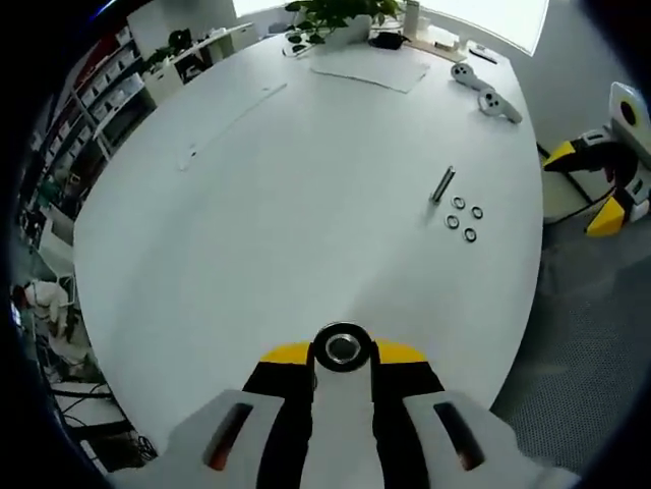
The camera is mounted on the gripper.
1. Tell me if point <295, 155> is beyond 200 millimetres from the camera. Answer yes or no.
Yes
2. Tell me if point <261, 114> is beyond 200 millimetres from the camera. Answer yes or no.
Yes
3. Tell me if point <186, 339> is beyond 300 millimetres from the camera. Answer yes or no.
No
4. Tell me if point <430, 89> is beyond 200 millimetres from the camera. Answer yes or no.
Yes
